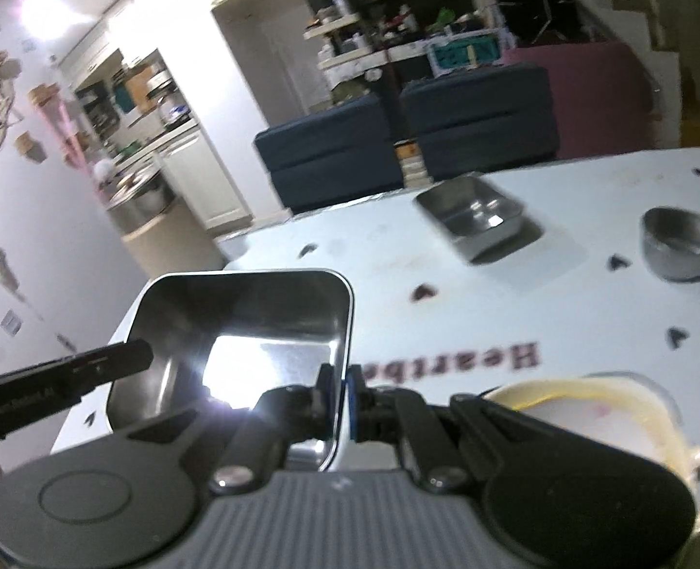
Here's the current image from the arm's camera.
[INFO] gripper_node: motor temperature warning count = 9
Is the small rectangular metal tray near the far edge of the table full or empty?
The small metal tray looks empty.

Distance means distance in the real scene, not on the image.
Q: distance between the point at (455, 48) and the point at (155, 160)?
2.25 m

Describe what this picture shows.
A robot gripper is over a white table with heart designs and metal containers on it, with dark chairs and a kitchen area in the background.

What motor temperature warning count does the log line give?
9 warnings

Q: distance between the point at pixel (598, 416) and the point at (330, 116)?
0.87 m

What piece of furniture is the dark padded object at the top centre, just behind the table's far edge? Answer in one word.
Chair

